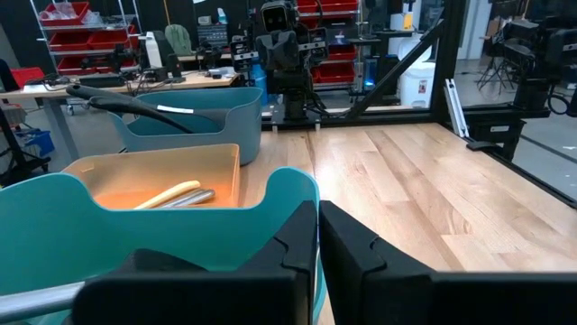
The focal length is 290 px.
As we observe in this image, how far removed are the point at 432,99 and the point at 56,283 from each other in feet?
2.694

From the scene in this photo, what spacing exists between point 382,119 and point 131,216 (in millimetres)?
649

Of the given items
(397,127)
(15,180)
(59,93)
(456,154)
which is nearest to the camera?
(456,154)

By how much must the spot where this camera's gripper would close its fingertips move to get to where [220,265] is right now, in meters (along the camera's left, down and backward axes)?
(0.085, 0.088, -0.200)

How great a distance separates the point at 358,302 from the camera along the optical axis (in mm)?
60

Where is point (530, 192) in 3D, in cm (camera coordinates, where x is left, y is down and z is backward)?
(-36.5, 4.1, -43.9)

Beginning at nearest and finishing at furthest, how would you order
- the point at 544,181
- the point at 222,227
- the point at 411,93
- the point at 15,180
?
1. the point at 222,227
2. the point at 544,181
3. the point at 15,180
4. the point at 411,93

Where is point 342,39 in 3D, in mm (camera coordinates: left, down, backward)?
(-675, -1663, -3833)

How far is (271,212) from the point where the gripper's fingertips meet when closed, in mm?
183

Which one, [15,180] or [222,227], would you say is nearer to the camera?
[222,227]

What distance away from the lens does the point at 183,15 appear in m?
4.451

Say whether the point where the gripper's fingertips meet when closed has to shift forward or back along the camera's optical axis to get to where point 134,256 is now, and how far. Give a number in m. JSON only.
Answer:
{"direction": "forward", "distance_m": 0.115}

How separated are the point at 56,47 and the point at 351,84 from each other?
457.9 centimetres

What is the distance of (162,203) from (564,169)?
3.135 metres

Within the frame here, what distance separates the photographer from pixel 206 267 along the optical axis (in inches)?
12.24

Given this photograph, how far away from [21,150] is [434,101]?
135.02 inches

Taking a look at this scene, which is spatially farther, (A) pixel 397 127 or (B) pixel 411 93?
(B) pixel 411 93

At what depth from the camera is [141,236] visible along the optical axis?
0.305 metres

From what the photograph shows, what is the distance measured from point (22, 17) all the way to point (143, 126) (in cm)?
565.8

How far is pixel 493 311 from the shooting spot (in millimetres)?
36

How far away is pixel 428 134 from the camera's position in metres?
0.700

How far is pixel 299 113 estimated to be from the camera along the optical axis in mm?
748

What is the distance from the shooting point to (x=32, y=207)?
26.9 centimetres

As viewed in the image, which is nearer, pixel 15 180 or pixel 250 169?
pixel 250 169

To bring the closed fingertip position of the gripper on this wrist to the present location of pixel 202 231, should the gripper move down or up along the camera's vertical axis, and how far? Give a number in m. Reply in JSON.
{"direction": "down", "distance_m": 0.049}

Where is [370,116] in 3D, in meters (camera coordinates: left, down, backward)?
(-0.214, -0.130, -0.781)

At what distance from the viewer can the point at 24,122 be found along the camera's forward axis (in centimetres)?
280.6
